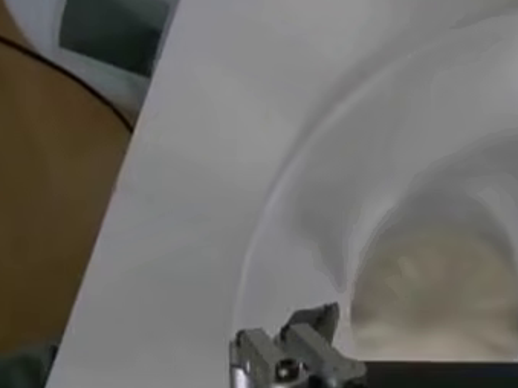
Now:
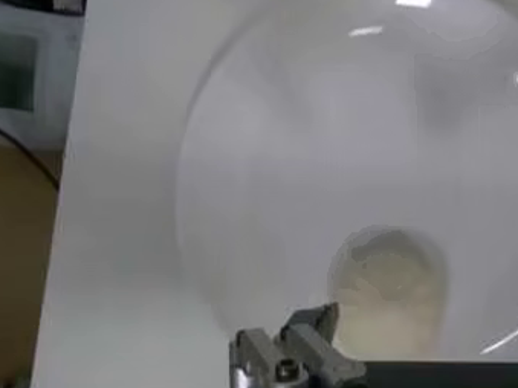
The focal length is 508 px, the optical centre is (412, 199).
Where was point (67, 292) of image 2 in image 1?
[79, 371]
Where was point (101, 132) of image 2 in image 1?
[167, 163]
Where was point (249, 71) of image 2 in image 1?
[381, 118]
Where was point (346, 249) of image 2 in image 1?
out of view
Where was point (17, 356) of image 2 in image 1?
hidden
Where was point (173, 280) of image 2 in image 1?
out of view
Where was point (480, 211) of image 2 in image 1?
out of view
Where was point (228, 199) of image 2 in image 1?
[311, 298]
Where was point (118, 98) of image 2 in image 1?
[198, 121]
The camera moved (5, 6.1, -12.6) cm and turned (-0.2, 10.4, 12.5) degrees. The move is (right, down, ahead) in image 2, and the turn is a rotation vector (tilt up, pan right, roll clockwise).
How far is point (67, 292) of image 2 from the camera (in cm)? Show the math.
In image 1: (79, 371)
Lens distortion: small
With the camera's turn undone = (79, 371) rotated by (0.2, -10.4, -12.5) degrees = (-16, 483)
Parallax in y = 483 - 292 = 191 px
Pixels from centre = 483 - 199 = 284 px
Depth = (focal length * move down - pixels from centre * move ahead) / parallax = (508 * 6.1 - 284 * (-12.6)) / 191 = (3098.8 - (-3578.4)) / 191 = 6677.2 / 191 = 35.0 cm
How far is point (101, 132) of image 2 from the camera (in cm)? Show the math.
In image 1: (167, 163)
Lens distortion: small
With the camera's turn undone = (167, 163) rotated by (0.2, -10.4, -12.5) degrees = (39, 228)
Parallax in y = 228 - 132 = 96 px
Pixels from centre = 228 - 199 = 29 px
Depth = (focal length * move down - pixels from centre * move ahead) / parallax = (508 * 6.1 - 29 * (-12.6)) / 96 = (3098.8 - (-365.4)) / 96 = 3464.2 / 96 = 36.1 cm
